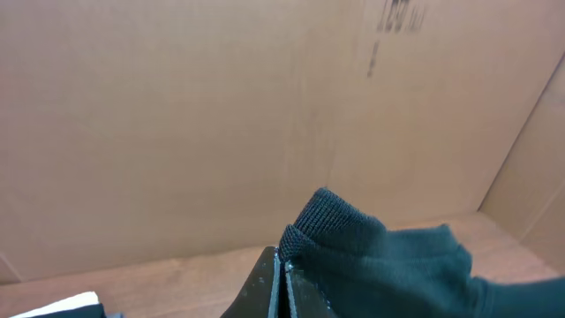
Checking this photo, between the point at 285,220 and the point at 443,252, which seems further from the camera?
the point at 285,220

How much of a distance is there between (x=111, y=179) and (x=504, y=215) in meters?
1.239

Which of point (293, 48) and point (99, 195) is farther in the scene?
point (99, 195)

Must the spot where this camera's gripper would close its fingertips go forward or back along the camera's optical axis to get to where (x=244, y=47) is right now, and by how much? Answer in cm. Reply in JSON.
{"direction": "forward", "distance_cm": 44.8}

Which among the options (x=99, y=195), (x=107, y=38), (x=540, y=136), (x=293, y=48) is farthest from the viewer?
(x=540, y=136)

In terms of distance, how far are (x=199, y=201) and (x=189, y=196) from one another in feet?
0.107

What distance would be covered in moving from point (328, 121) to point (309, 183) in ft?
0.621

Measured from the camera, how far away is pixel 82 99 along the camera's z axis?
0.518 metres

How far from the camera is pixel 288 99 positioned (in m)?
0.632

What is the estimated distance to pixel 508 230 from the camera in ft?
3.298

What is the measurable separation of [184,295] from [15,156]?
18.67 inches

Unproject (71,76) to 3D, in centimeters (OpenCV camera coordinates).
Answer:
(-36.8, -14.5, 49.3)

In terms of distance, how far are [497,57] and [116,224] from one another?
3.423 ft

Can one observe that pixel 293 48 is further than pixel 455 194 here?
No

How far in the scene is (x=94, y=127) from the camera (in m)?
0.553

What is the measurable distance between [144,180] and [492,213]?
117.6cm

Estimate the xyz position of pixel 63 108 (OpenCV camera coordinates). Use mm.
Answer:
(-402, -94, 518)

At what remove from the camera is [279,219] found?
84.3 centimetres

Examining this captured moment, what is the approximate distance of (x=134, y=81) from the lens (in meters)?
0.525

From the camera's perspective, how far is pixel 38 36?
0.449 metres

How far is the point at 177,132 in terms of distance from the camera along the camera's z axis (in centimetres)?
60.4

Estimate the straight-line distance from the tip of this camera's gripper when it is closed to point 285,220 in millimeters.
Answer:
772

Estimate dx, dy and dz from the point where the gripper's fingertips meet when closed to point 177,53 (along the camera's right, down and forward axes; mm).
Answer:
(-192, -226, 422)

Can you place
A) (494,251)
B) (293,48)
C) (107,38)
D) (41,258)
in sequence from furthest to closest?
(494,251) → (41,258) → (293,48) → (107,38)

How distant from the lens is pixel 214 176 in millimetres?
695

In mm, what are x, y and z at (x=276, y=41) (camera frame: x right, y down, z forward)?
(-13, -229, 553)

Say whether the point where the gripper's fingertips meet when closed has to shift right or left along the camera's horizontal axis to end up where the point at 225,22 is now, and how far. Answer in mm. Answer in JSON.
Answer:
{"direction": "left", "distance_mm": 102}
